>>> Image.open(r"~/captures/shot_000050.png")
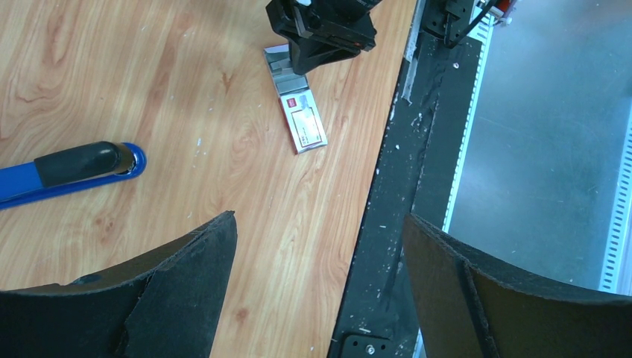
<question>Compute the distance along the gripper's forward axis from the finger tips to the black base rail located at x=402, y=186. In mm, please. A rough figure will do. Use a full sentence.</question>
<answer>Along where the gripper points, the separation between its tips and the black base rail located at x=402, y=186 is 184 mm.</answer>
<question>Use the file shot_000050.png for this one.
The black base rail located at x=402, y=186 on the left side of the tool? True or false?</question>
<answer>False.</answer>
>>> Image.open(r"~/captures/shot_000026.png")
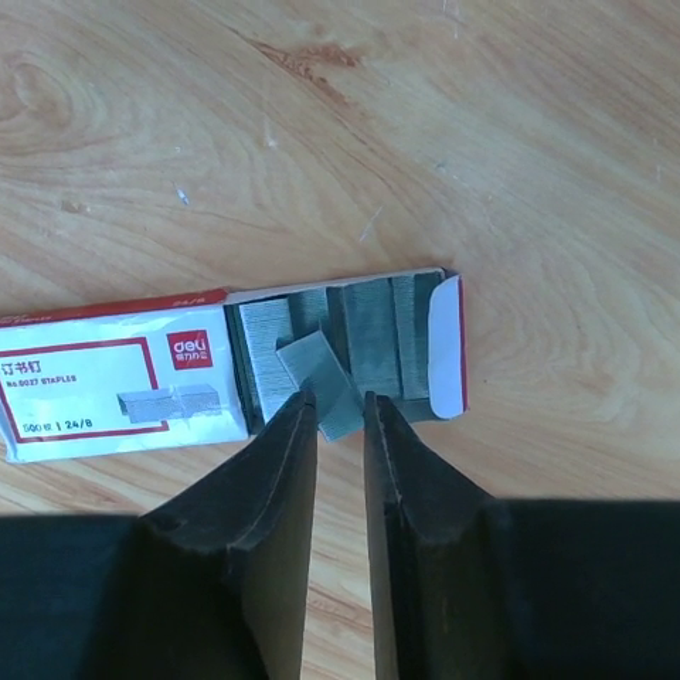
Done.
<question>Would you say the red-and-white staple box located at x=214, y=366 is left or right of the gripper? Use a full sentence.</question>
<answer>From the hand's current position, the red-and-white staple box located at x=214, y=366 is to the left.</answer>
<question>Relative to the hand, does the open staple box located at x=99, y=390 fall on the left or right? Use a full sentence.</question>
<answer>In this image, the open staple box located at x=99, y=390 sits on the gripper's left.</answer>
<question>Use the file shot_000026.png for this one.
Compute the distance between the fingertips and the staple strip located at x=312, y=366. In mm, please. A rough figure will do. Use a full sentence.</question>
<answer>Measured from the fingertips, the staple strip located at x=312, y=366 is 13 mm away.</answer>
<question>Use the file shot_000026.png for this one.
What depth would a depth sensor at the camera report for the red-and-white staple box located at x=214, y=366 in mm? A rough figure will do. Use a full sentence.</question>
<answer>The distance between the lens and the red-and-white staple box located at x=214, y=366 is 154 mm.</answer>
